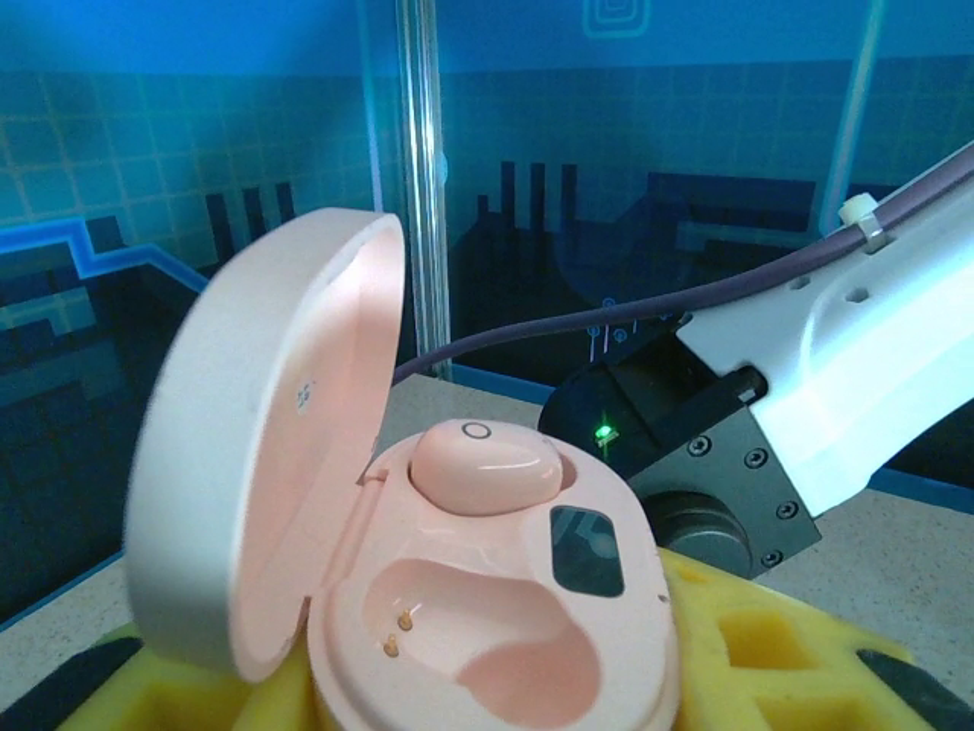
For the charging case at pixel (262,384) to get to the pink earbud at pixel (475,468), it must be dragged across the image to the right.
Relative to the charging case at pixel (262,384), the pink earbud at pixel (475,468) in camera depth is farther.
